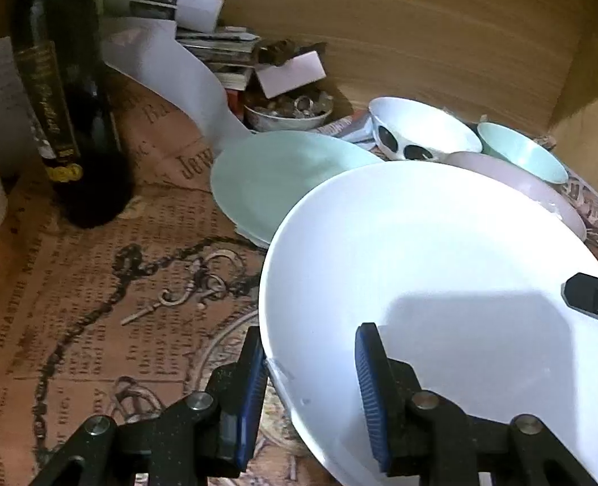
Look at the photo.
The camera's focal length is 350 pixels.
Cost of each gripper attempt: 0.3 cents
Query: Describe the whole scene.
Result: A black gripper reaches toward a large white plate on a surface covered with brown, newspaper-style printed material. Other plates and bowls in pale green, white and pinkish tones sit behind it, with a dark bottle on the left. Assorted clutter is piled at the back against a wooden wall.
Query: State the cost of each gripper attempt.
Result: Each gripper attempt costs 0.3 cents.
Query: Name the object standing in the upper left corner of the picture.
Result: A dark glass bottle
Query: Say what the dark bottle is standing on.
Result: The brown printed covering
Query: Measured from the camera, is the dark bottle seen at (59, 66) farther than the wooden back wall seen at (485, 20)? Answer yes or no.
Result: No.
